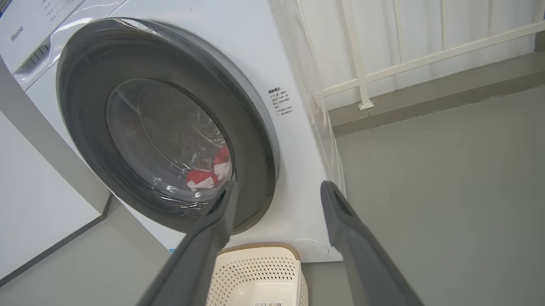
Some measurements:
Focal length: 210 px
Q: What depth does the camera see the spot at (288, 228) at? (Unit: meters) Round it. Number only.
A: 0.52
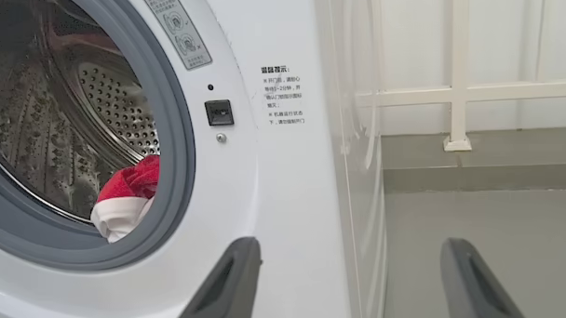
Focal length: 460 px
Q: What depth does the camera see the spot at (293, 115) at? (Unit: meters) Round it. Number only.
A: 0.37
